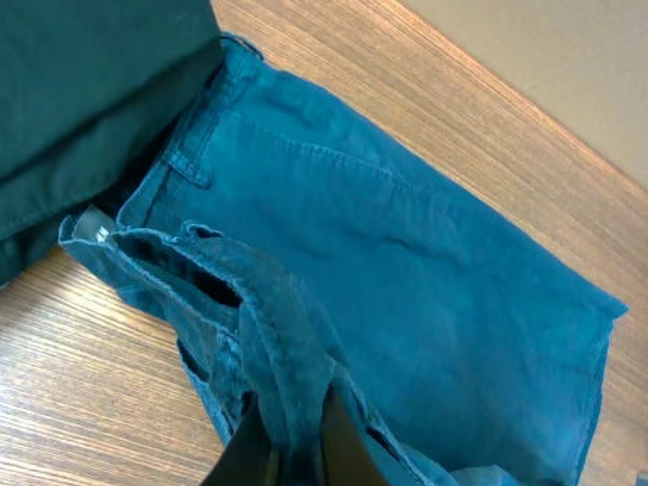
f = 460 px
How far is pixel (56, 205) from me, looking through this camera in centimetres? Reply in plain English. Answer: Pixel (56, 205) sits about 23.2 cm away.
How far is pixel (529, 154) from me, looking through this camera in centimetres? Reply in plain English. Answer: Pixel (529, 154) sits about 48.5 cm away.
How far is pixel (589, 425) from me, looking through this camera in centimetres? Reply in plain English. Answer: Pixel (589, 425) sits about 43.9 cm away.
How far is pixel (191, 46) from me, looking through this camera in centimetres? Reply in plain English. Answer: Pixel (191, 46) sits about 27.3 cm away.
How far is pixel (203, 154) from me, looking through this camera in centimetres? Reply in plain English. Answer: Pixel (203, 154) sits about 31.4 cm away.
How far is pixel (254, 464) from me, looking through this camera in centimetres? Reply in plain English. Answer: Pixel (254, 464) sits about 6.3 cm away.
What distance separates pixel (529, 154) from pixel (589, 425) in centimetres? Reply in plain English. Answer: Roughly 27.1 cm.
